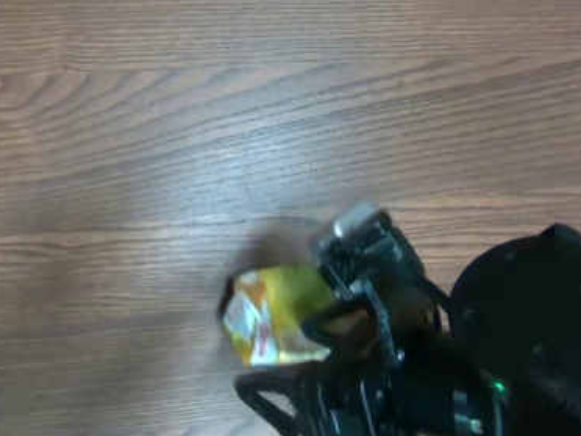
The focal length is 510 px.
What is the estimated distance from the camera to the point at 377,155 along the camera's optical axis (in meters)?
0.438

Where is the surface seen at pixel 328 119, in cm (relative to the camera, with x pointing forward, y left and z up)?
(42.8, -3.0, 8.2)

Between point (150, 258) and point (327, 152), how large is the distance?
16.8 centimetres

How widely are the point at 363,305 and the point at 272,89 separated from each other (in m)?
0.218

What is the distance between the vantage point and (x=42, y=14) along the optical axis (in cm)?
37.3

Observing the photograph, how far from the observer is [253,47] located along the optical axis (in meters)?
0.414

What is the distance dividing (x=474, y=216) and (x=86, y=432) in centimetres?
36.4

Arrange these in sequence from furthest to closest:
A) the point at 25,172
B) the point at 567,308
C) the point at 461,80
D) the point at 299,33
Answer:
the point at 461,80 → the point at 299,33 → the point at 25,172 → the point at 567,308

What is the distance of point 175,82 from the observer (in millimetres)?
397

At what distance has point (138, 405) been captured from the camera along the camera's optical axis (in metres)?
0.382

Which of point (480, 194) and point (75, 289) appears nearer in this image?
point (75, 289)

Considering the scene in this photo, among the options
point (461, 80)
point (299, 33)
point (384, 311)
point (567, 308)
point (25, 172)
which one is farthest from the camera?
point (461, 80)

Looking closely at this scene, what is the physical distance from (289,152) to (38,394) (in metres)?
0.272

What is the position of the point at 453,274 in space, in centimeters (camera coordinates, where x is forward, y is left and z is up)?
(45.1, -13.8, -4.8)

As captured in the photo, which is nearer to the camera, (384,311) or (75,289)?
(384,311)

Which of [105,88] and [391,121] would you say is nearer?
[105,88]

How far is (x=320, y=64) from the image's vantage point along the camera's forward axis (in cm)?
42.8

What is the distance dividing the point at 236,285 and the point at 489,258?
0.717 ft

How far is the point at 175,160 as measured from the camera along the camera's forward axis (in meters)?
0.395

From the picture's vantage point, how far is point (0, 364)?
1.172 feet

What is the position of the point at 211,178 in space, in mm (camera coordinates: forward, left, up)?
(402, 64, 31)

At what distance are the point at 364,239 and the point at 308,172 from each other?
168 mm

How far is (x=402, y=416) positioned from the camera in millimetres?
264
